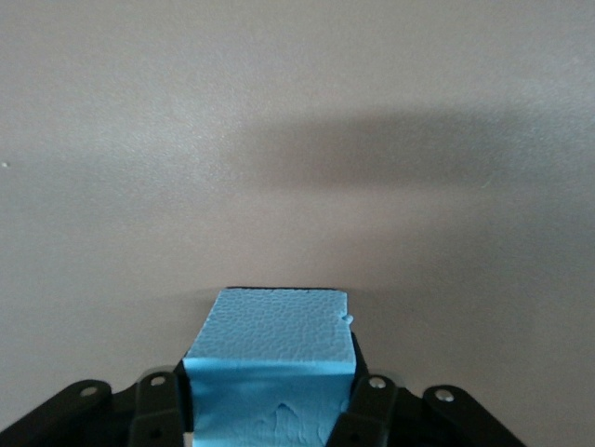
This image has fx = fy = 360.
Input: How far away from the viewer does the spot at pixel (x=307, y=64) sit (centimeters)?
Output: Approx. 14.8 centimetres.
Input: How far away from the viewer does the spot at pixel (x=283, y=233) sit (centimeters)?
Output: Approx. 16.3 centimetres.
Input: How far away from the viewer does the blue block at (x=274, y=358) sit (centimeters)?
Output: Approx. 12.0 centimetres.
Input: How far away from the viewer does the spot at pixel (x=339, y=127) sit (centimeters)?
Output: Approx. 15.2 centimetres.
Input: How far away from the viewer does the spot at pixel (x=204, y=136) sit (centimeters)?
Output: Approx. 15.6 centimetres.
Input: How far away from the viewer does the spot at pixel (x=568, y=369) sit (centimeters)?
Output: Approx. 16.9 centimetres.
